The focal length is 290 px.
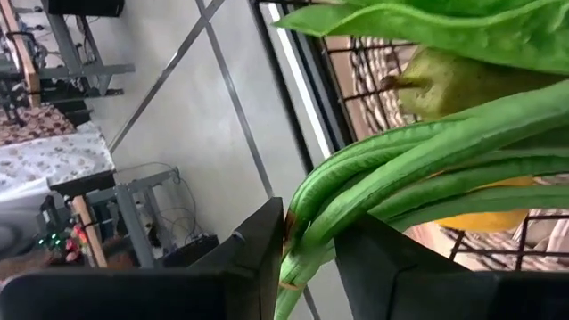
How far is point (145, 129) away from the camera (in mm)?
3060

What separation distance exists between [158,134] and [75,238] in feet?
3.760

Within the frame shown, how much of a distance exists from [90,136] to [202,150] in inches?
94.50

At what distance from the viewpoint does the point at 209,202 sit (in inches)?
95.70

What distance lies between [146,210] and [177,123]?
101.0cm

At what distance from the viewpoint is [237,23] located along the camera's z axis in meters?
1.607

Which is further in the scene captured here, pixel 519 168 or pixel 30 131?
pixel 30 131

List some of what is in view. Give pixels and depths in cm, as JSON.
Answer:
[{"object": "long green beans", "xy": [418, 168], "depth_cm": 7.9}]

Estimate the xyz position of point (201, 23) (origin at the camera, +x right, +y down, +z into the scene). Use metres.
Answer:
(-0.536, -0.876, 1.853)

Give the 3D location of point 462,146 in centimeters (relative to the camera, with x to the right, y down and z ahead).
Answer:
(4.8, -0.4, 7.7)

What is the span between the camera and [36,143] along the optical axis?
339.8 cm

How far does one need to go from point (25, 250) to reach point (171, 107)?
2.262 meters

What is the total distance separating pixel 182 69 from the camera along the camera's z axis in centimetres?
218.1

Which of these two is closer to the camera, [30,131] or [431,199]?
[431,199]

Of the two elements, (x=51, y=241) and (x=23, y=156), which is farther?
(x=23, y=156)

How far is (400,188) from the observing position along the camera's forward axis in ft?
0.269

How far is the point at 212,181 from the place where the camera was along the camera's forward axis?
7.480 feet

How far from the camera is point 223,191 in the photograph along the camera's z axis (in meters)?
2.202
